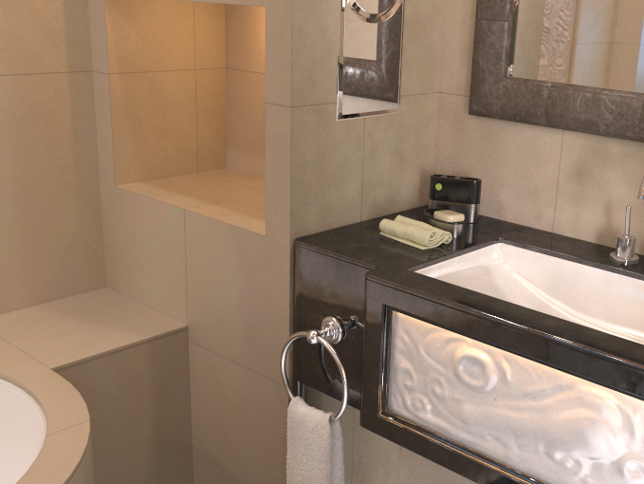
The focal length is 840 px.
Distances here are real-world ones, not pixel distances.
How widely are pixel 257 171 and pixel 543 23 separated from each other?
959 mm

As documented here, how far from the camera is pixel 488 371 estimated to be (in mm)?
1474

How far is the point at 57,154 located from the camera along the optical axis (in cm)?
224

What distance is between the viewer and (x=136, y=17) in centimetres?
222

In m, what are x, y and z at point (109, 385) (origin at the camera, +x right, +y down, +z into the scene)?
(-0.51, 0.34, 2.05)

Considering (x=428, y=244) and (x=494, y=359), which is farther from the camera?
(x=428, y=244)

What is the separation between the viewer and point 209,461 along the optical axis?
2231 millimetres

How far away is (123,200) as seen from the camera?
2.27 meters

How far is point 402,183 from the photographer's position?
6.74 ft

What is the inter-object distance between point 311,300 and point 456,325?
16.9 inches

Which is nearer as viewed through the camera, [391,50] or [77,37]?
[391,50]

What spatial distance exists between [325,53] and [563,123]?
1.76ft

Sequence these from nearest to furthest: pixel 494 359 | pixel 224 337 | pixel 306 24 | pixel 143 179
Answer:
1. pixel 494 359
2. pixel 306 24
3. pixel 224 337
4. pixel 143 179

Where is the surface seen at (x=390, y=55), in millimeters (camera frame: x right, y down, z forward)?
(156, -423, 1913)

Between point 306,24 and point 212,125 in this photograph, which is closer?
point 306,24

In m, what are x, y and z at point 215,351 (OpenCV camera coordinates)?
(-0.26, 0.27, 2.11)

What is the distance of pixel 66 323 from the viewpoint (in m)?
2.18

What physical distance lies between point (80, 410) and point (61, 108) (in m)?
0.85

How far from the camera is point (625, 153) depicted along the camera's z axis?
1.76m

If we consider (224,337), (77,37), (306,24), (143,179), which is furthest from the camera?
(143,179)

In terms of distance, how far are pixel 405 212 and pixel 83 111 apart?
0.89 meters

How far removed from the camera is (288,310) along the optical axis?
188 centimetres

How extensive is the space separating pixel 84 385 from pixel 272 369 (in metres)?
0.44
